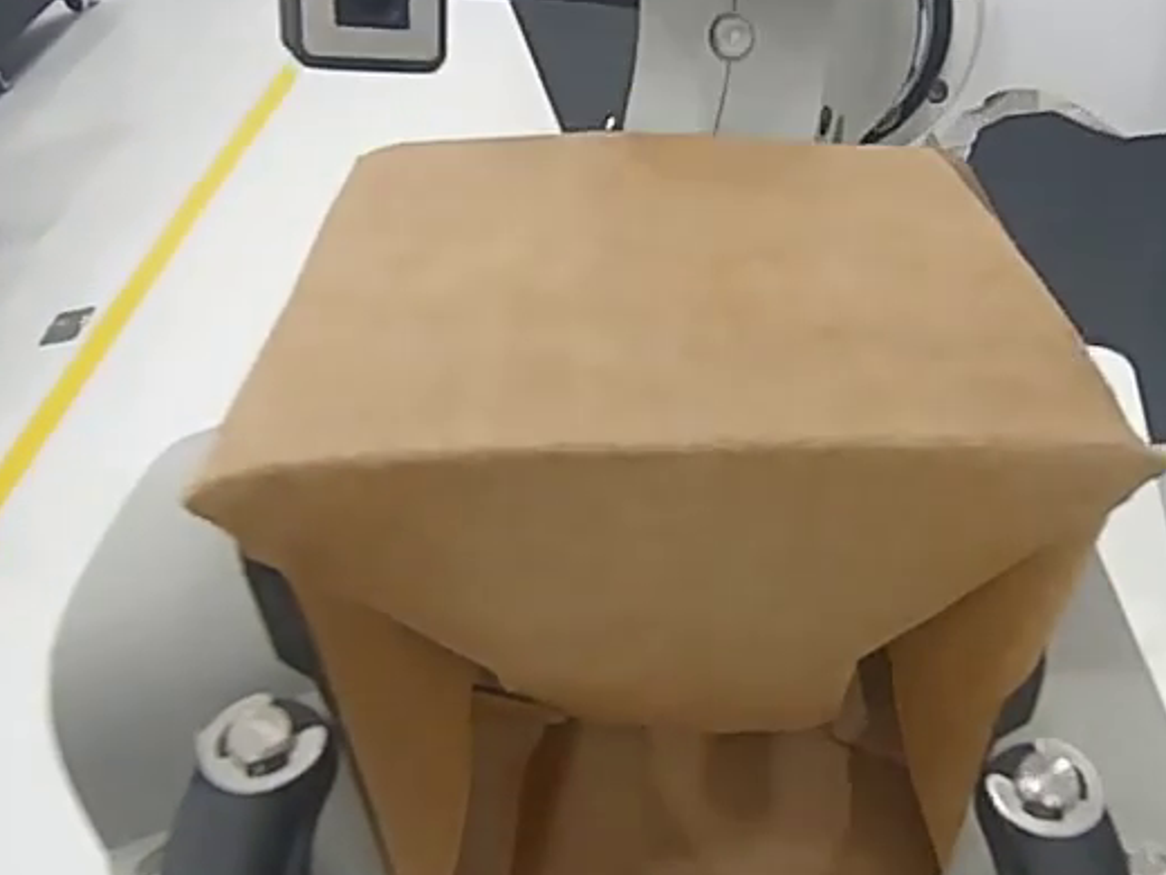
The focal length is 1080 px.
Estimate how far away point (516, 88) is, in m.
2.575
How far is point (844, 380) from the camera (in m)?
0.097
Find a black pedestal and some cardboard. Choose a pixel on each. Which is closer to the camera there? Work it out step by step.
Black pedestal: at (1135, 236), depth: about 121.9 cm
Cardboard: at (767, 557), depth: about 10.4 cm
Depths: 10.4 < 121.9
Closer to the camera: cardboard
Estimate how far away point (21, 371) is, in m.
2.390
